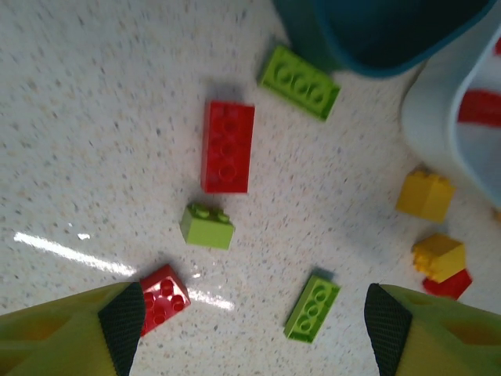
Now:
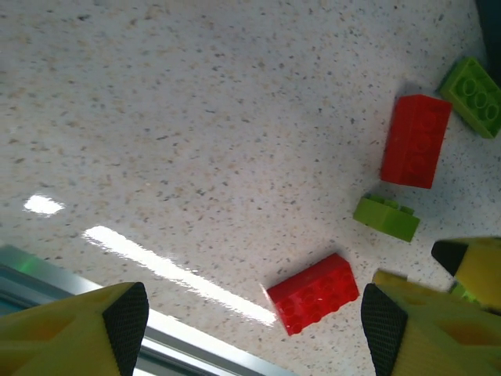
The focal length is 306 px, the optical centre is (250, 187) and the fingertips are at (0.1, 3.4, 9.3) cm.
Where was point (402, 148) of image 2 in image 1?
[208, 157]
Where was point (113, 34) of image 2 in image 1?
out of view
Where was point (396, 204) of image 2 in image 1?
[213, 212]
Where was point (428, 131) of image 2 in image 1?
[233, 138]
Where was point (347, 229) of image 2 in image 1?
[176, 239]
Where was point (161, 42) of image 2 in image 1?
out of view
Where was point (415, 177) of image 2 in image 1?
[227, 184]
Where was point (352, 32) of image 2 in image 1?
[139, 39]
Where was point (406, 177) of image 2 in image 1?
[217, 185]
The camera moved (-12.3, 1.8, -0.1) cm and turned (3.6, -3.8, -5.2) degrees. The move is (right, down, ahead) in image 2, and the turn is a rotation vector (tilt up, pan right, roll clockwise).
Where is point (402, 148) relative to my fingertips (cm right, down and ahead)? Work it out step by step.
In image 1: (208, 157)
Lens distortion: small
Corrected for the turn = (208, 157) rotated by (-3.6, 3.8, 5.2) degrees = (231, 174)
Disparity in x = 231 − 402 = -171 px
Pixels from centre = 231 − 250 = -19 px
Depth = (focal length × move right − pixels from centre × move ahead) / disparity = (306 × (-12.3) − (-19) × (-0.1)) / (-171) = (-3763.8 − 1.9) / (-171) = -3765.7 / (-171) = 22.0 cm
Right of the camera = (x − centre x) × depth / focal length = (402 − 250) × 22.0 / 306 = 10.9 cm
Down from the camera = (y − centre y) × depth / focal length = (148 − 187) × 22.0 / 306 = -2.8 cm
From the fingertips = (right, down, depth) − fingertips = (10.9, -2.8, 22.0) − (0.1, 3.4, 9.3) = (10.8, -6.2, 12.7) cm
If I closed now, would that point be between the fingertips? no
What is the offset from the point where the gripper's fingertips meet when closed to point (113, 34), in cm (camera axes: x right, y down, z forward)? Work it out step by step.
In image 1: out of view, so can't triangulate
Estimated depth ≈ 17.4 cm
Right of the camera = (x − centre x) × depth / focal length = (113 − 250) × 17.4 / 306 = -7.8 cm
Down from the camera = (y − centre y) × depth / focal length = (34 − 187) × 17.4 / 306 = -8.7 cm
From the fingertips = (right, down, depth) − fingertips = (-7.8, -8.7, 17.4) − (0.1, 3.4, 9.3) = (-7.9, -12.1, 8.1) cm
If I closed now, would that point be between the fingertips? no
